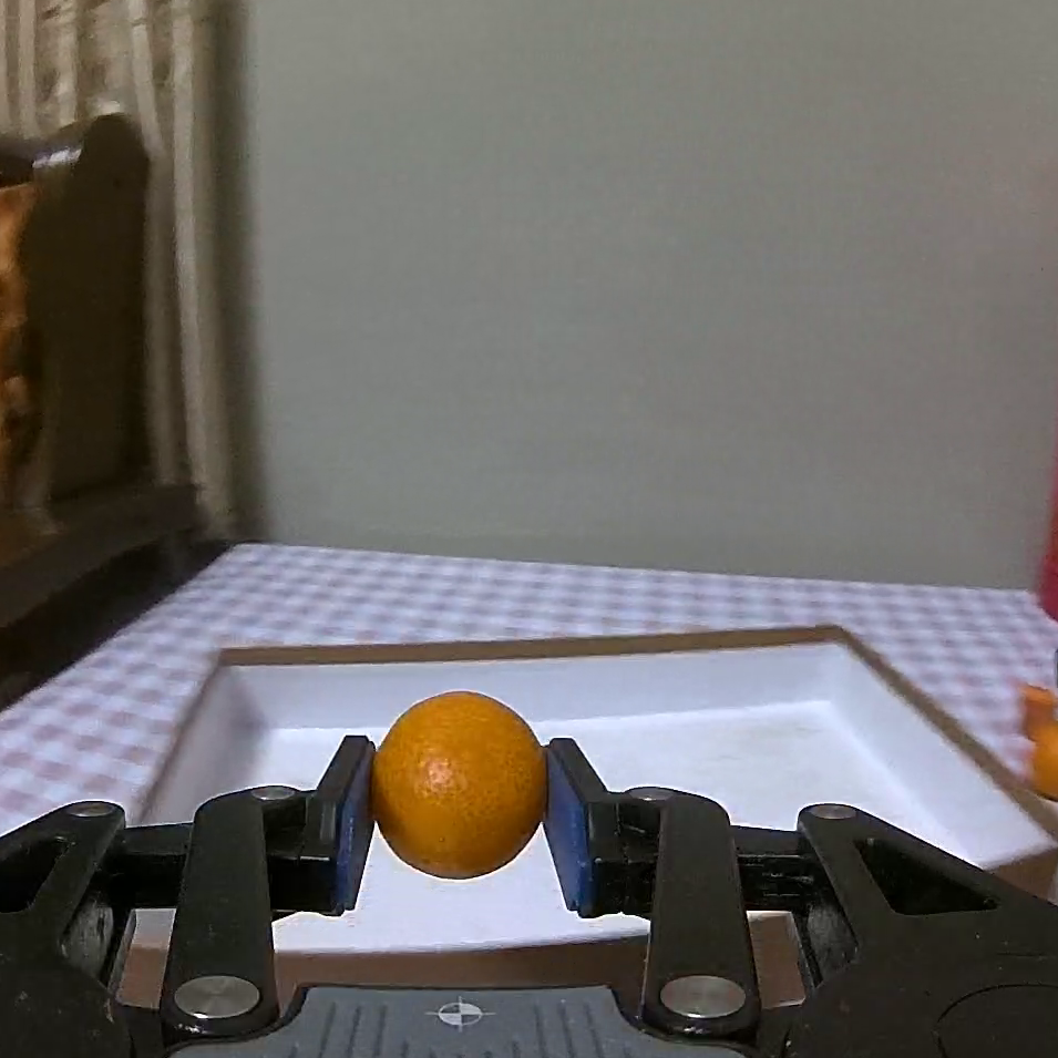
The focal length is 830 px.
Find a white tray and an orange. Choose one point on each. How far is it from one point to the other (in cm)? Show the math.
White tray: pixel (771, 725), depth: about 40.6 cm
Orange: pixel (458, 786), depth: about 13.3 cm
Offset across the image: about 17.1 cm
Depth offset = 40.6 - 13.3 = 27.3 cm
Straight-line distance = sqrt(offset across the image^2 + depth offset^2) = sqrt(17.1^2 + 27.3^2) = 32.2 cm
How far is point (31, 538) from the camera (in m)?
0.534
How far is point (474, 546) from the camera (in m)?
0.741
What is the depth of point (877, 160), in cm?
54.9
